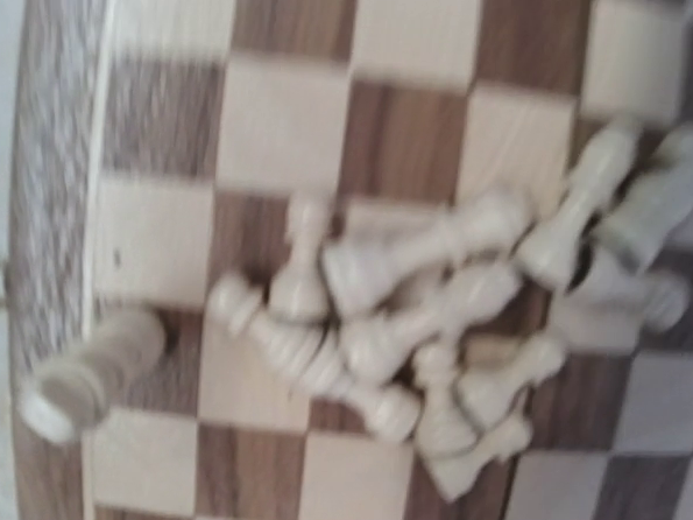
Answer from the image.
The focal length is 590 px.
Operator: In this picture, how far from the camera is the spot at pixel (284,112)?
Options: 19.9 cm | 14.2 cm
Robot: 14.2 cm
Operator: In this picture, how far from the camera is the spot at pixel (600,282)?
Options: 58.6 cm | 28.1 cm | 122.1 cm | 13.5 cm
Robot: 13.5 cm
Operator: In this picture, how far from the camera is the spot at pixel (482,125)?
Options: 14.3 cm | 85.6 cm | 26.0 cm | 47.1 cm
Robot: 14.3 cm
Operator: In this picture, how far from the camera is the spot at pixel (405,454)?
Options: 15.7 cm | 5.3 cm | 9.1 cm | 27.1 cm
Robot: 15.7 cm
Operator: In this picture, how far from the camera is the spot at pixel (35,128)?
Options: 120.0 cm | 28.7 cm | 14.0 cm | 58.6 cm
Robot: 14.0 cm
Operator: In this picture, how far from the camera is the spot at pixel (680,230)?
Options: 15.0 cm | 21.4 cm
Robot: 15.0 cm
